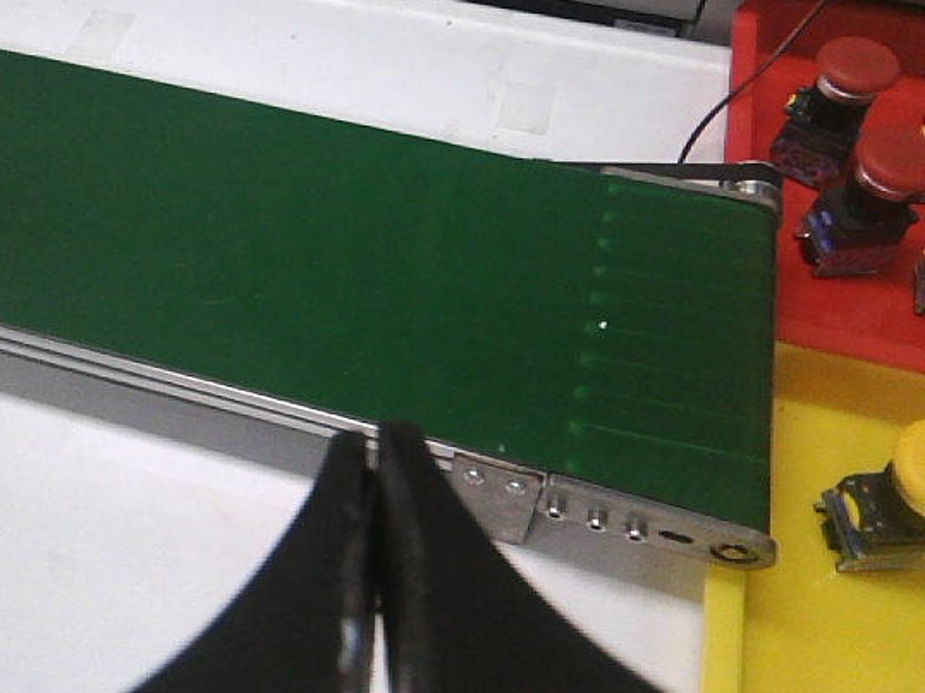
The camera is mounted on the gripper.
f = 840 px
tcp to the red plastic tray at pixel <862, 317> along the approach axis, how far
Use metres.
0.285 metres more.

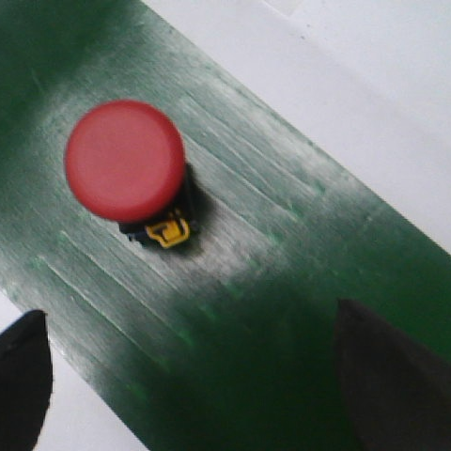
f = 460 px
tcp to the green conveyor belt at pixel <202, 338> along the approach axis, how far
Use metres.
0.070 metres more.

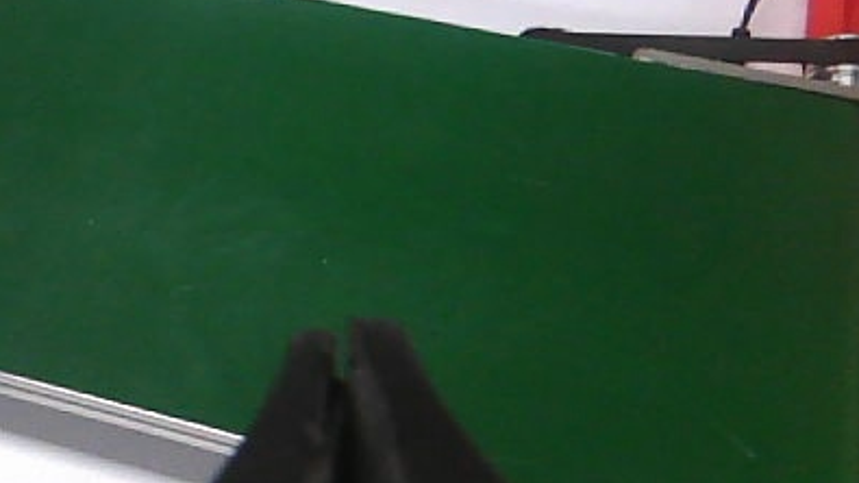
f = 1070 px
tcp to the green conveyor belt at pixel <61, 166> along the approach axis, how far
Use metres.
0.207 metres more.

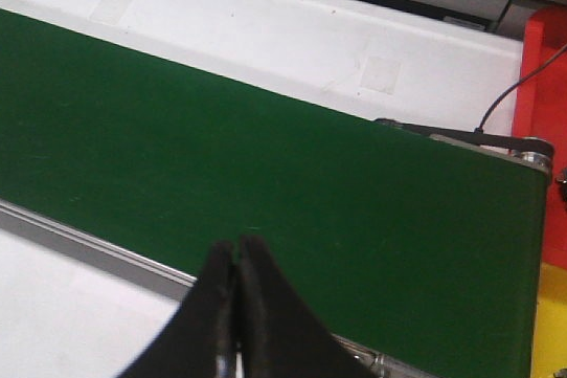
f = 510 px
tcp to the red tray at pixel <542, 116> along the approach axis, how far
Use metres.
0.321 metres more.

